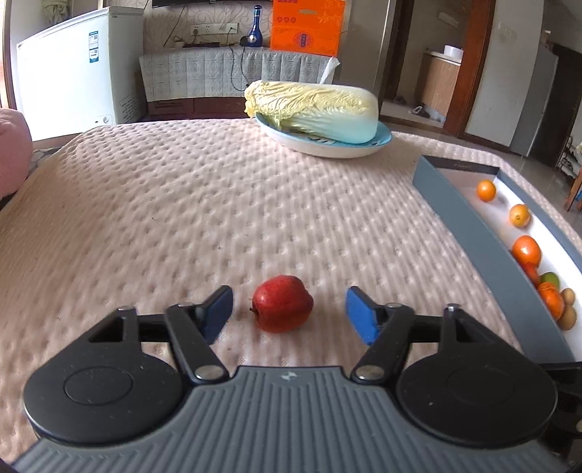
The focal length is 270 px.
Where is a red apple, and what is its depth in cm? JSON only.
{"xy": [282, 301], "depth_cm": 14.6}
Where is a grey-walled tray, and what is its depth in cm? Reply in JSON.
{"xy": [479, 240], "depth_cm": 20.5}
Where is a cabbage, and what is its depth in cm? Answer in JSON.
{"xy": [334, 112], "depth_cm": 33.7}
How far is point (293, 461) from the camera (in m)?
0.034
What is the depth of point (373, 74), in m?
1.797
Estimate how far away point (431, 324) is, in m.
0.085
